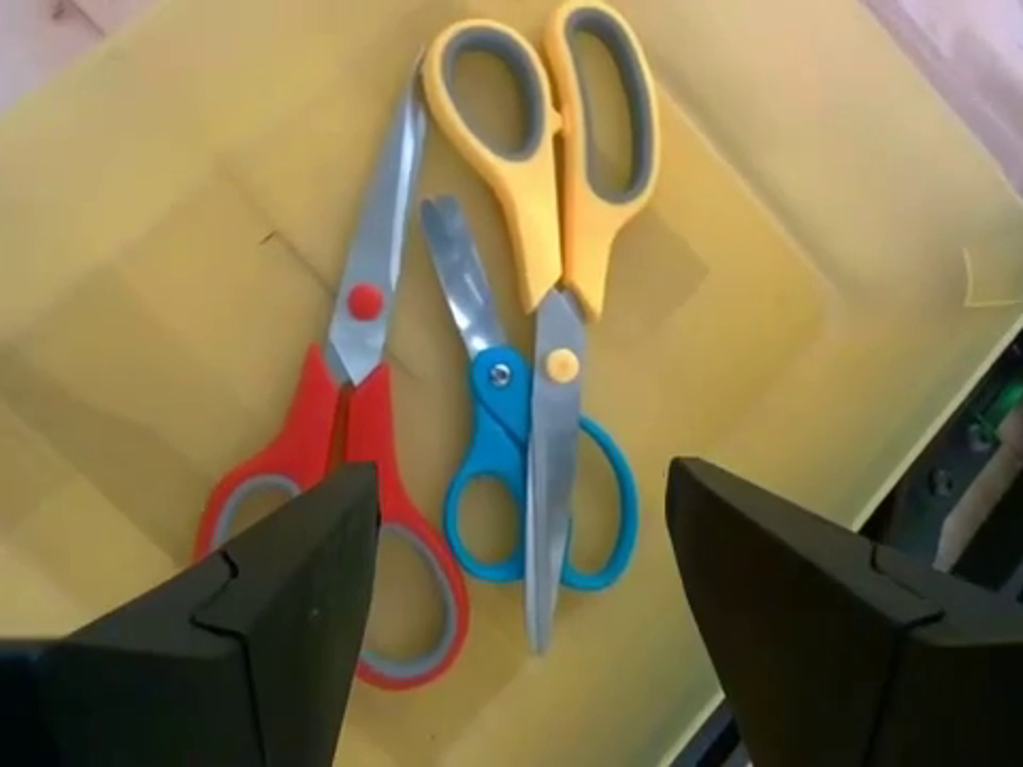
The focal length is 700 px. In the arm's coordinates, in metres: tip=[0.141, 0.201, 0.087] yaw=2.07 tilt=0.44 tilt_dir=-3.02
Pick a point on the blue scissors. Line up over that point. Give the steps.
Blue scissors: at (510, 459)
Spot straight below the gripper: (452, 455)
Error right in the image ≈ 0.016 m
Error up in the image ≈ -0.001 m
Image right, in the arm's axes = (cos(yaw), sin(yaw)) = (cos(2.07), sin(2.07)) = (-0.479, 0.878)
Image up, in the arm's axes = (-sin(yaw), cos(yaw)) = (-0.878, -0.479)
Move = error right · image right + error up · image up = 0.016 · (-0.479, 0.878) + (-0.001) · (-0.878, -0.479) = (-0.007, 0.015) m
Goal = tip + move = (0.141, 0.201) + (-0.007, 0.015) = (0.134, 0.216) m
Length of the move = √((-0.007)² + 0.015²) = 0.017 m
Already lined up (within 0.02 m)? 0.017 < 0.02, so yes
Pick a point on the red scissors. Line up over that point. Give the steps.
Red scissors: at (374, 437)
Spot straight below the gripper: (452, 455)
Error right in the image ≈ -0.024 m
Error up in the image ≈ 0.006 m
Image right, in the arm's axes = (cos(yaw), sin(yaw)) = (cos(2.07), sin(2.07)) = (-0.479, 0.878)
Image up, in the arm's axes = (-sin(yaw), cos(yaw)) = (-0.878, -0.479)
Move = error right · image right + error up · image up = -0.024 · (-0.479, 0.878) + 0.006 · (-0.878, -0.479) = (0.006, -0.024) m
Goal = tip + move = (0.141, 0.201) + (0.006, -0.024) = (0.147, 0.177) m
Length of the move = √(0.006² + (-0.024)²) = 0.025 m
Already lined up (within 0.02 m)? 0.025 ≥ 0.02, so no
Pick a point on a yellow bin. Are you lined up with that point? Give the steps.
Yellow bin: at (73, 256)
Spot straight below the gripper: (452, 455)
Error right in the image ≈ -0.105 m
Error up in the image ≈ 0.055 m
Image right, in the arm's axes = (cos(yaw), sin(yaw)) = (cos(2.07), sin(2.07)) = (-0.479, 0.878)
Image up, in the arm's axes = (-sin(yaw), cos(yaw)) = (-0.878, -0.479)
Move = error right · image right + error up · image up = -0.105 · (-0.479, 0.878) + 0.055 · (-0.878, -0.479) = (0.002, -0.119) m
Goal = tip + move = (0.141, 0.201) + (0.002, -0.119) = (0.143, 0.082) m
Length of the move = √(0.002² + (-0.119)²) = 0.119 m
Lined up (within 0.02 m)? 0.119 ≥ 0.02, so no
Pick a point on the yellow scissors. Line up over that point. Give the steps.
Yellow scissors: at (553, 150)
Spot straight below the gripper: (452, 455)
Error right in the image ≈ 0.031 m
Error up in the image ≈ 0.095 m
Image right, in the arm's axes = (cos(yaw), sin(yaw)) = (cos(2.07), sin(2.07)) = (-0.479, 0.878)
Image up, in the arm's axes = (-sin(yaw), cos(yaw)) = (-0.878, -0.479)
Move = error right · image right + error up · image up = 0.031 · (-0.479, 0.878) + 0.095 · (-0.878, -0.479) = (-0.098, -0.018) m
Goal = tip + move = (0.141, 0.201) + (-0.098, -0.018) = (0.043, 0.183) m
Length of the move = √((-0.098)² + (-0.018)²) = 0.100 m
Already lined up (within 0.02 m)? 0.100 ≥ 0.02, so no
